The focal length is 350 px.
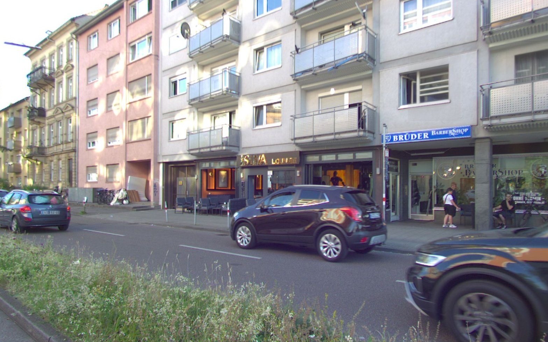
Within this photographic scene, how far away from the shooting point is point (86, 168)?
101 ft

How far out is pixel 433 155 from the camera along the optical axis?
15282 millimetres

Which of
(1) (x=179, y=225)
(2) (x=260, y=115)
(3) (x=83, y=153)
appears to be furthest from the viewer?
(3) (x=83, y=153)

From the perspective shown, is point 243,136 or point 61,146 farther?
point 61,146

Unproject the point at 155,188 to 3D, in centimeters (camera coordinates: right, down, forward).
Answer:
(-807, 117, 2331)

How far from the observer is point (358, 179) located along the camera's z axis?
21.6 metres

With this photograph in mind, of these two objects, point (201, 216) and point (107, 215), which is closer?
point (201, 216)

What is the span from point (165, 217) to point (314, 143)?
30.5ft

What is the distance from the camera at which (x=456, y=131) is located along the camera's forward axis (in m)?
12.2

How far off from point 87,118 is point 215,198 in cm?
1758

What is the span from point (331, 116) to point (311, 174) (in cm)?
302

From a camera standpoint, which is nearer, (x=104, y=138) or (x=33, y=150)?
(x=104, y=138)

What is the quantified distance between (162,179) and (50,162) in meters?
20.8

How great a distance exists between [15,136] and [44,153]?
36.7 feet

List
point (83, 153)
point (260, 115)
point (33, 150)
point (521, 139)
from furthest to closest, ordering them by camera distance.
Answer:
point (33, 150), point (83, 153), point (260, 115), point (521, 139)

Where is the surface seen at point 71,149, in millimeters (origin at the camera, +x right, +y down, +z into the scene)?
(-18926, -1949, 31898)

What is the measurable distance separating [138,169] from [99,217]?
769 centimetres

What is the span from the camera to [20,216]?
35.8ft

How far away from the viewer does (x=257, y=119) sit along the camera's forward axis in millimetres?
18453

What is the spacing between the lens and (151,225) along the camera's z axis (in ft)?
51.0

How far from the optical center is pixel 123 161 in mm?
25612

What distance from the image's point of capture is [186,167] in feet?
80.8

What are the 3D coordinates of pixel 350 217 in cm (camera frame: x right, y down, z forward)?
(155, 93, 720)
